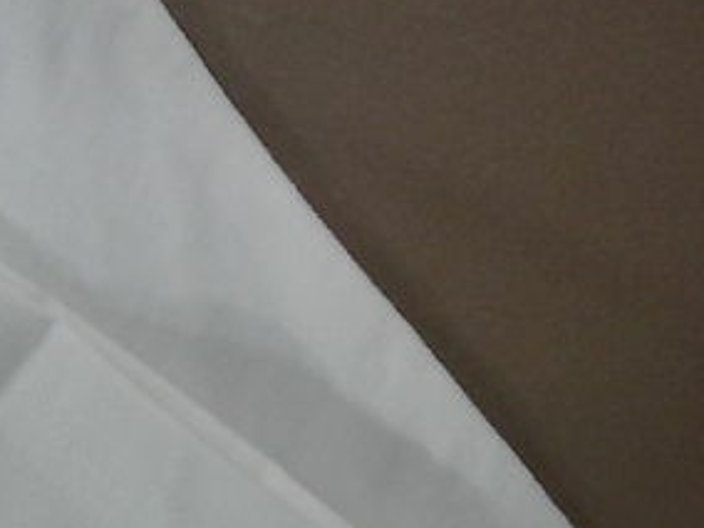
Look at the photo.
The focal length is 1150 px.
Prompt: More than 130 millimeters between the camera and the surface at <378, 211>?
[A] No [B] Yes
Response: B

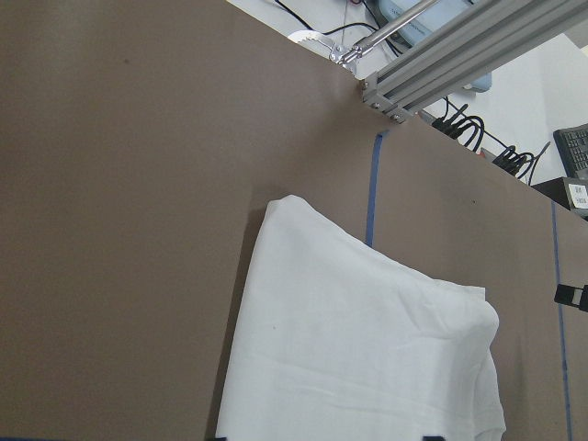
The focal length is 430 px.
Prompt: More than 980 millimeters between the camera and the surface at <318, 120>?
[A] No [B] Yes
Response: A

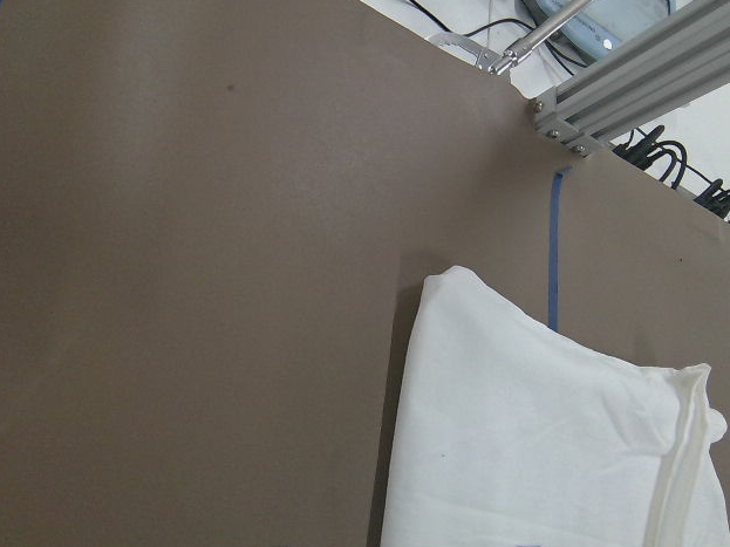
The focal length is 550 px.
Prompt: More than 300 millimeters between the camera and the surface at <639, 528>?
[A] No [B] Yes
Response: B

